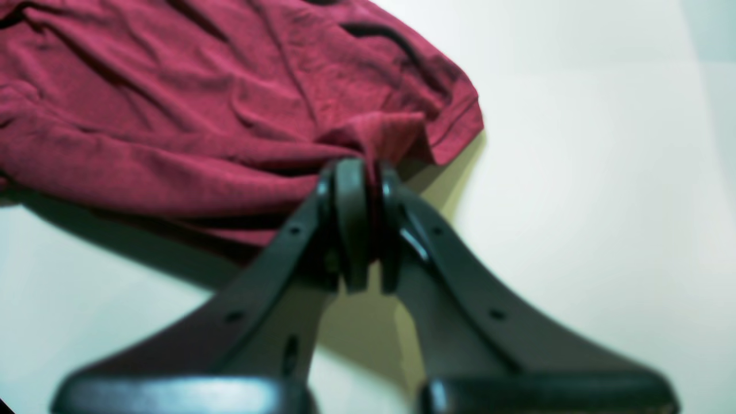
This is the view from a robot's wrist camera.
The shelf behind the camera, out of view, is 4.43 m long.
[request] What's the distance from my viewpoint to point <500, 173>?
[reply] 0.197 metres
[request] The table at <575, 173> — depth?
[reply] 0.197 metres
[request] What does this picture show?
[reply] A dark gripper is pinching a piece of dark red cloth that lies partly bunched up on a pale, smooth surface.
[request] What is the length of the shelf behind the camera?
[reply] 4.43 m
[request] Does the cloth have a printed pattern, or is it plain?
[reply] The cloth is plain, with folds and creases but no visible print.
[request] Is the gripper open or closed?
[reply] Closed on the fabric
